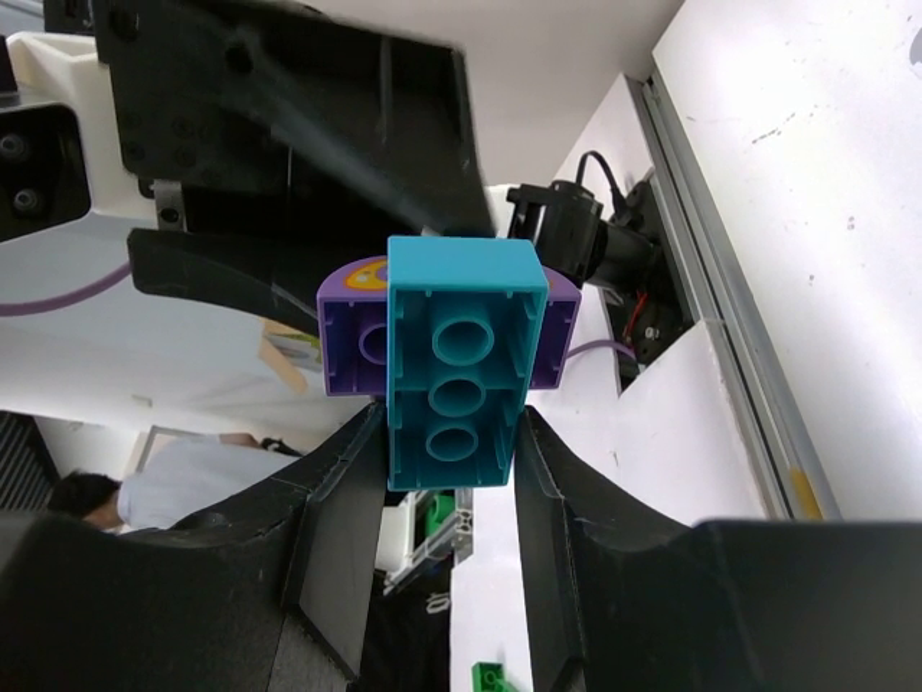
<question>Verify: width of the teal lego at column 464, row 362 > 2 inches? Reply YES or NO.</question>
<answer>NO</answer>
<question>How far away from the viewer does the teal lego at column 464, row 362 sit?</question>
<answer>11.7 centimeters from the camera.</answer>
